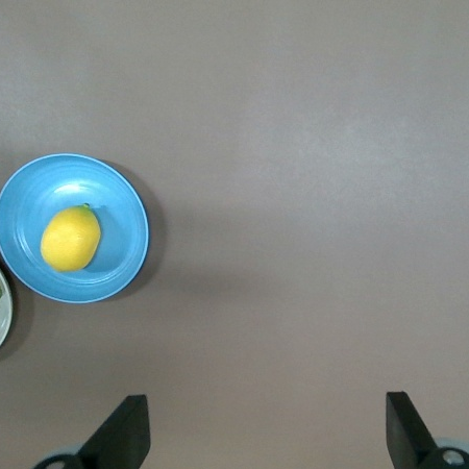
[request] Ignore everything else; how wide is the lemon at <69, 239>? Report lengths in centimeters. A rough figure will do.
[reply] 8 centimeters
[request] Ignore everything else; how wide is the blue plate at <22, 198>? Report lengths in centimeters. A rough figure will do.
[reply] 20 centimeters
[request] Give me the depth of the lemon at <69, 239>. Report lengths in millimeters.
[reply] 492 millimeters
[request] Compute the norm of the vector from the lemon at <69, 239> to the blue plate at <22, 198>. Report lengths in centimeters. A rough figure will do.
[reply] 11 centimeters
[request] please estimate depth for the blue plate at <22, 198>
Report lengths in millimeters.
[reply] 531 millimeters
